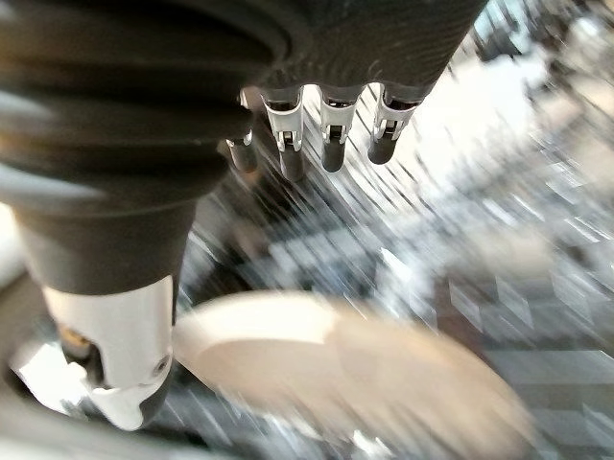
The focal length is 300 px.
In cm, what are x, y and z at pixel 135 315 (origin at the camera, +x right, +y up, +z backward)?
(-3.9, -1.8, -7.6)

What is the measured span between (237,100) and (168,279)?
46 mm

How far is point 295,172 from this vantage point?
7.10 inches

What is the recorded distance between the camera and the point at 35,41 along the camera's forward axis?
0.039 m

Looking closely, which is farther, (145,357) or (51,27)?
(145,357)

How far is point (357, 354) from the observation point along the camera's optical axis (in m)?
0.170

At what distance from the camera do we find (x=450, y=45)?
0.244ft

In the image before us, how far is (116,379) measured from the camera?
0.283 ft

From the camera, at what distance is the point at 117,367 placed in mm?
83

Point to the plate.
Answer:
(344, 374)

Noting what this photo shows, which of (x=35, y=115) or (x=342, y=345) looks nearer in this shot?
(x=35, y=115)

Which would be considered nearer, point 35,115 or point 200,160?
point 35,115

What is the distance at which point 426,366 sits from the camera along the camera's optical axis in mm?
168

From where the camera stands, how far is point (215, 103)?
2.26 inches

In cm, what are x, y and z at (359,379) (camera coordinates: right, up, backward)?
(3.9, -8.0, -17.9)

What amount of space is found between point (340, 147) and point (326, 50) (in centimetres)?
9.8

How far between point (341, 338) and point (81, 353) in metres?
0.122
